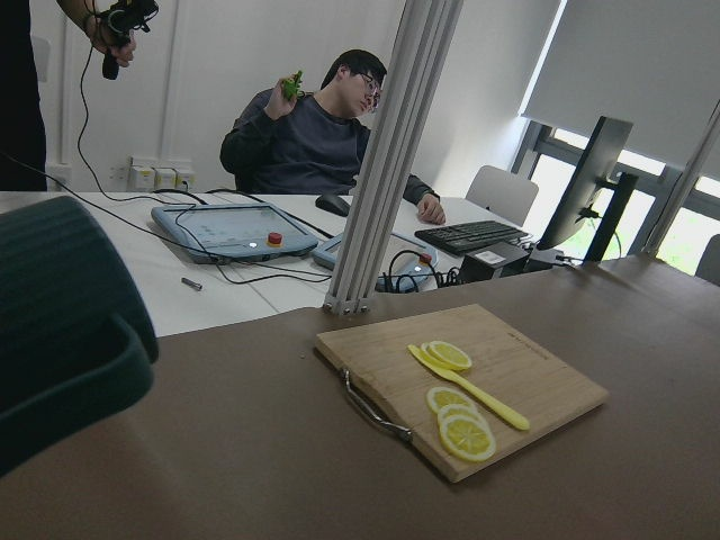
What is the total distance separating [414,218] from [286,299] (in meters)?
0.764

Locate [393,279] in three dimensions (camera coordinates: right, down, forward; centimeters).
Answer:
(6.6, 1.3, 106.1)

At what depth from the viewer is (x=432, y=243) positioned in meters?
1.421

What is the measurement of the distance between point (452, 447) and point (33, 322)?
42.5 cm

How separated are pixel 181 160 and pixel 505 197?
160.1 cm

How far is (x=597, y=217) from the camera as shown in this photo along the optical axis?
1.385 metres

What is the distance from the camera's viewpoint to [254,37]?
2461mm

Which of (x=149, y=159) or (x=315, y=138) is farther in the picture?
(x=149, y=159)

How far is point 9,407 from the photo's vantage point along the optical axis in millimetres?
164

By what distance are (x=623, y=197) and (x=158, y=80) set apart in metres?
1.974

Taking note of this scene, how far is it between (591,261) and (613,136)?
0.320 meters

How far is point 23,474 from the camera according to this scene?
0.388m

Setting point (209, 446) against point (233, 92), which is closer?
point (209, 446)

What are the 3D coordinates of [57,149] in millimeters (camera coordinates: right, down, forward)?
(-1291, -530, 2227)

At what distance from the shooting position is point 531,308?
937 mm

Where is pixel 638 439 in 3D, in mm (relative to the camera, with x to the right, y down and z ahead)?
(347, 208, 653)

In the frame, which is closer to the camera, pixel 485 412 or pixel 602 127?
pixel 485 412

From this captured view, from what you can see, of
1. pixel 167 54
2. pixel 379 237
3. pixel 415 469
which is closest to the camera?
pixel 415 469

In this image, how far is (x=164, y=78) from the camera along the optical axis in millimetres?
2330

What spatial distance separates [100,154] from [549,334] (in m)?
2.186

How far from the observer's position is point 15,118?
124.7 centimetres

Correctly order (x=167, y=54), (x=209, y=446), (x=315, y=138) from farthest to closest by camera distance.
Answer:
(x=167, y=54) > (x=315, y=138) > (x=209, y=446)

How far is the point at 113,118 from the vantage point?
90.45 inches
